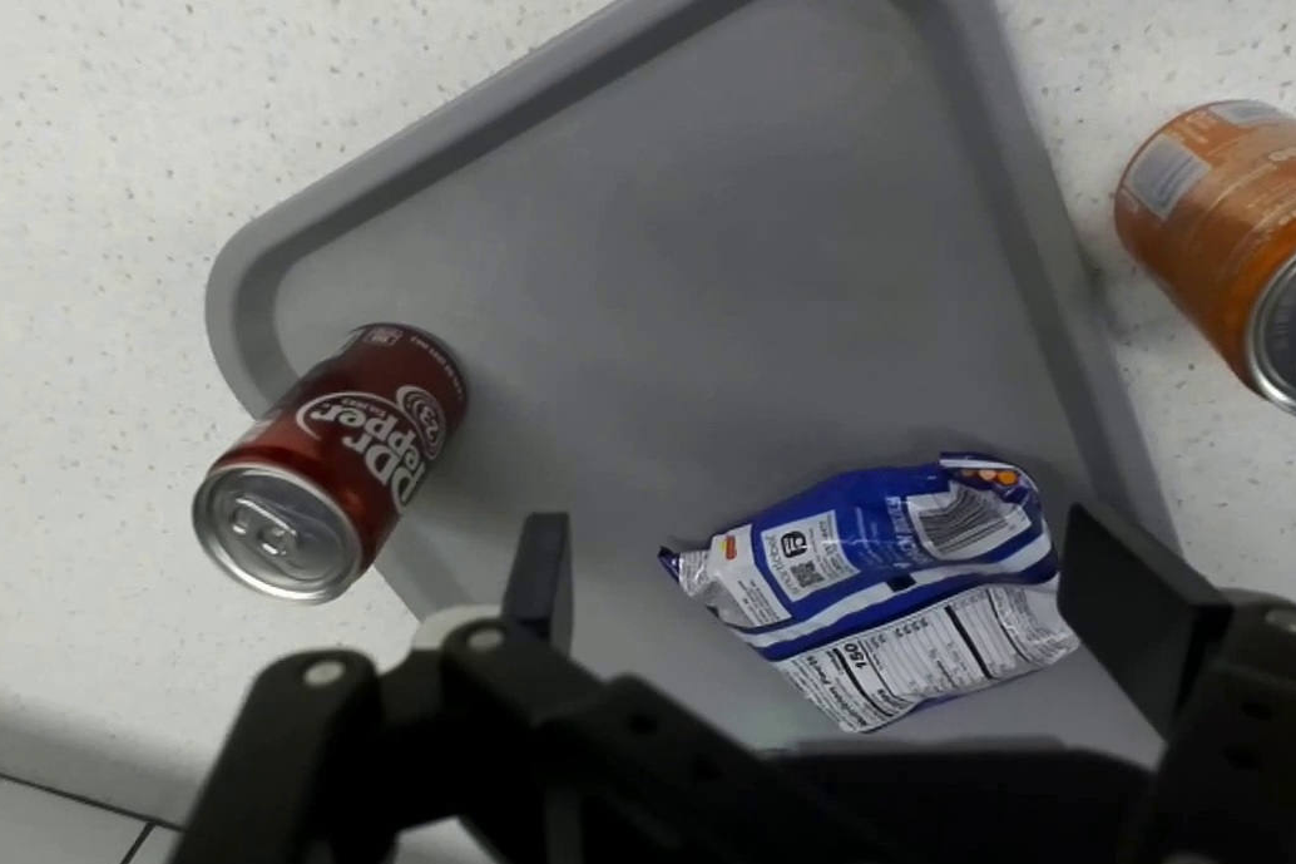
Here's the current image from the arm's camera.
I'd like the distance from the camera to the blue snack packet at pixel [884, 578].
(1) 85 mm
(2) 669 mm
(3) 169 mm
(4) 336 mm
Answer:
(4)
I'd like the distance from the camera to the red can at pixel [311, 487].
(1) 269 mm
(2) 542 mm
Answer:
(1)
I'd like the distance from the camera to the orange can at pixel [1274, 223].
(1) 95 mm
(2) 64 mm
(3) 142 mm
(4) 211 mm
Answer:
(4)
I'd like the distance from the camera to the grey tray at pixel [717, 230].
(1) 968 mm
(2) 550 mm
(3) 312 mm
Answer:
(3)
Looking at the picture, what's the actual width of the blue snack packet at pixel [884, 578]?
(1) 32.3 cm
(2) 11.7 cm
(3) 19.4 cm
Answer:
(2)
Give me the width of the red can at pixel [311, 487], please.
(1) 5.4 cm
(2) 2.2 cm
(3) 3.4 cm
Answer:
(1)
